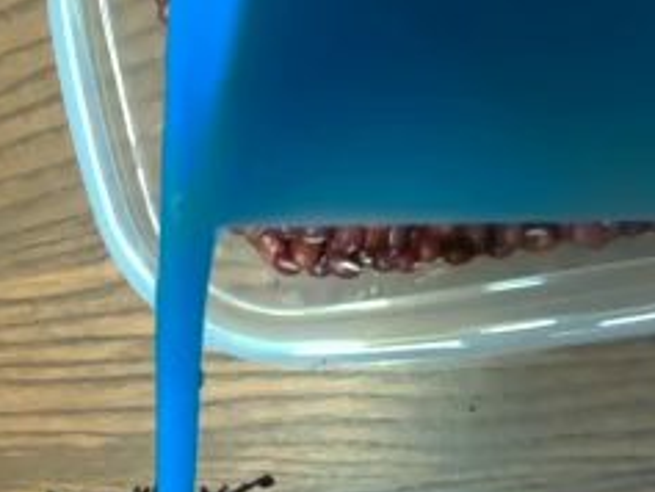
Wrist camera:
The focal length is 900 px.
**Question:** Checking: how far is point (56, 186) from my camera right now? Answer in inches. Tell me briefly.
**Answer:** The distance from the camera to point (56, 186) is 10.1 inches.

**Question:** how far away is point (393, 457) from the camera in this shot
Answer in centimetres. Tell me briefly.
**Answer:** Seen from the camera, point (393, 457) lies at a depth of 24.8 centimetres.

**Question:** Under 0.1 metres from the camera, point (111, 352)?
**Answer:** Nope

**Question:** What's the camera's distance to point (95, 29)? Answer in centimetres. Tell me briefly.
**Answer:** From the lens, point (95, 29) is about 17.3 centimetres away.

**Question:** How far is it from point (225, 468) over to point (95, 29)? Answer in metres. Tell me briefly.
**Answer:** The real-world distance between point (225, 468) and point (95, 29) is approximately 0.138 metres.

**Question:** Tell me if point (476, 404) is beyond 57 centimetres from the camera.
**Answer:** Nope

